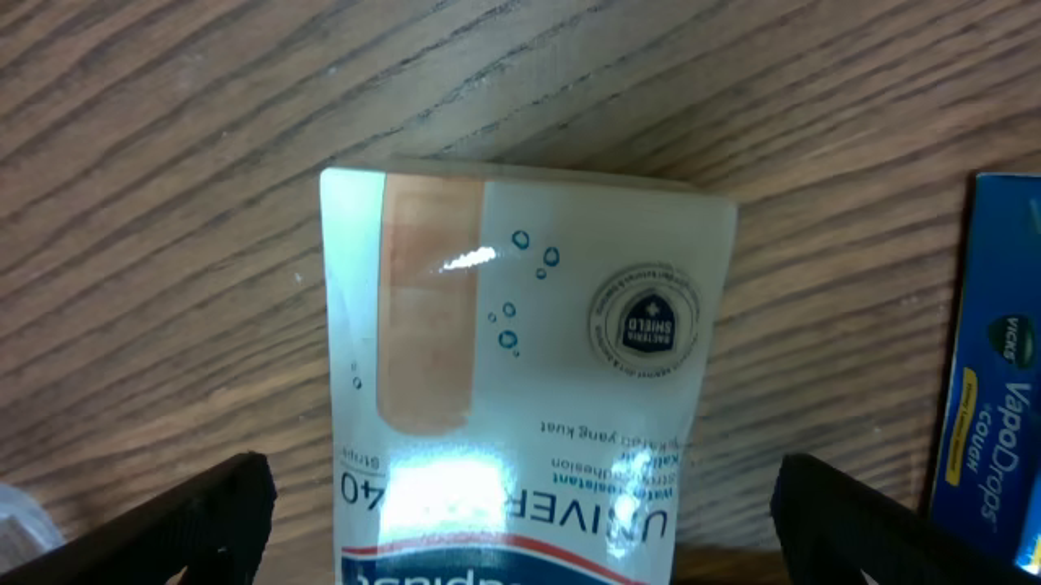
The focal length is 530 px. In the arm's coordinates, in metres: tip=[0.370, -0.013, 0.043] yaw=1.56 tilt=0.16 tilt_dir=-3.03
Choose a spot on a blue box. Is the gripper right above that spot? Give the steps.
Blue box: at (984, 509)
Where the gripper would land: (516, 440)
Gap right in the image: about 0.114 m
Gap up in the image: about -0.027 m
Image right, in the arm's axes = (cos(yaw), sin(yaw)) = (cos(1.56), sin(1.56)) = (0.011, 1.000)
Image up, in the arm's axes = (-sin(yaw), cos(yaw)) = (-1.000, 0.011)
Move = gap right * image right + gap up * image up = 0.114 * (0.011, 1.000) + (-0.027) * (-1.000, 0.011) = (0.028, 0.114) m
Target = tip + move = (0.370, -0.013) + (0.028, 0.114) = (0.398, 0.101) m
Length of the move = sqrt(0.028^2 + 0.114^2) = 0.117 m
Lined up (within 0.02 m)? 0.117 >= 0.02, so no
